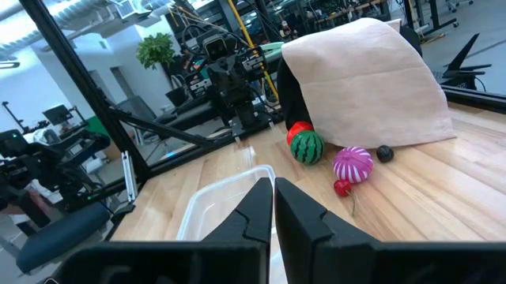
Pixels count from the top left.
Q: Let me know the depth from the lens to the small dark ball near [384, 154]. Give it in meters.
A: 0.389 m
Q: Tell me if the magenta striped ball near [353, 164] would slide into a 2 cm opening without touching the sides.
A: no
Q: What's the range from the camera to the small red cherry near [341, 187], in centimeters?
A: 36.0 cm
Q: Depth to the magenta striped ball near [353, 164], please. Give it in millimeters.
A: 363 mm
